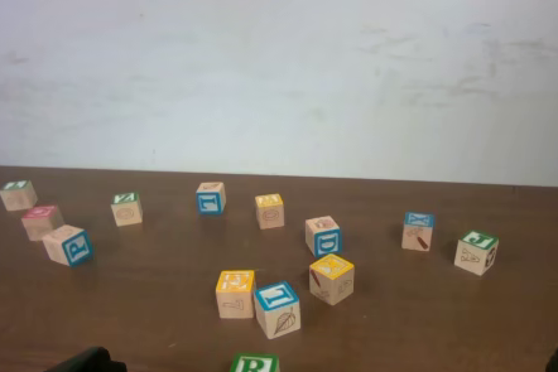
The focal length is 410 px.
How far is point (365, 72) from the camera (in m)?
0.55
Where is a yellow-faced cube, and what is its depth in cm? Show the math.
Position in the image: (236, 280)
Opposite edges: (235, 271), (235, 318)
Span in pixels = 318 - 271 = 47 px
Physical span: about 4.1 cm
Depth = focal length * physical span / span in pixels = 410 * 4.1 / 47 = 35.8 cm
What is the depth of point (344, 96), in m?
0.57
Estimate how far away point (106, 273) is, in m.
0.42
